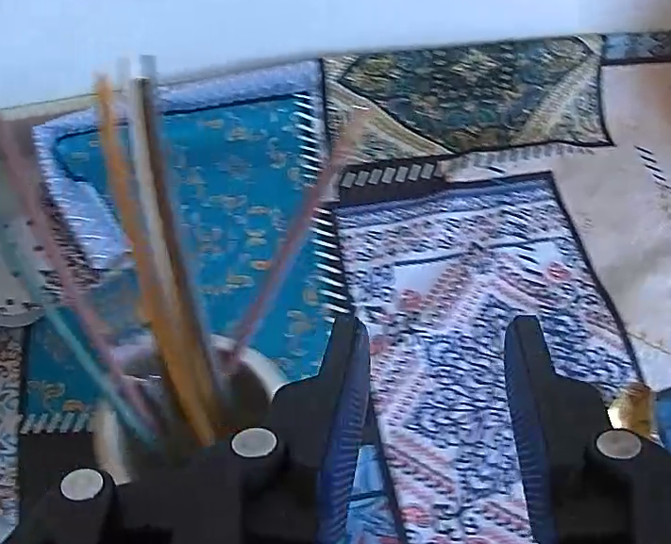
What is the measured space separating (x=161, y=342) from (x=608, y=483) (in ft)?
0.704

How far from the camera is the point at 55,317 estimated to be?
0.373 meters

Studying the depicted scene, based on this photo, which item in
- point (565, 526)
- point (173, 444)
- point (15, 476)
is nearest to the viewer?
point (565, 526)

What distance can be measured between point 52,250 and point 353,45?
0.914ft

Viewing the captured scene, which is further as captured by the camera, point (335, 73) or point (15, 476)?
point (335, 73)

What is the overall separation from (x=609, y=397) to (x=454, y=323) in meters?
0.112

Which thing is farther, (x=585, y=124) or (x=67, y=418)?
(x=585, y=124)

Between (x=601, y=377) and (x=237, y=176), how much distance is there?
0.300 meters

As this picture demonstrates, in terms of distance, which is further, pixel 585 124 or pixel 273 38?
pixel 585 124

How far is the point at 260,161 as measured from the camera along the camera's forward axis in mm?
448

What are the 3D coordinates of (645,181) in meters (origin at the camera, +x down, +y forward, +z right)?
(-0.071, 0.428, 0.255)

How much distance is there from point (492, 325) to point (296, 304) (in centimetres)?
12.8

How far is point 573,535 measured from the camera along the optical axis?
0.069 m

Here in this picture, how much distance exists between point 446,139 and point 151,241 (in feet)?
0.964

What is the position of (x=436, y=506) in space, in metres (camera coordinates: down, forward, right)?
(0.136, 0.310, 0.052)

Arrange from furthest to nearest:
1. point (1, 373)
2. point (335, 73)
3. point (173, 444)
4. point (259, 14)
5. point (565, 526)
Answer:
point (335, 73)
point (259, 14)
point (1, 373)
point (173, 444)
point (565, 526)

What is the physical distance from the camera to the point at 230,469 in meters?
0.082

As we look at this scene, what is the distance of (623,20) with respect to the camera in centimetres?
42.0

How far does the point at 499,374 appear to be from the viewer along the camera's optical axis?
1.151 ft

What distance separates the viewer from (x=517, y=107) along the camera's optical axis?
466 mm

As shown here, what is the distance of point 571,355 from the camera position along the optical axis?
35.1 cm

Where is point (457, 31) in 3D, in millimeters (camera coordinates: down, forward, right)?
(-189, 422, 93)

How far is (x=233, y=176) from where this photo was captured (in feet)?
1.445
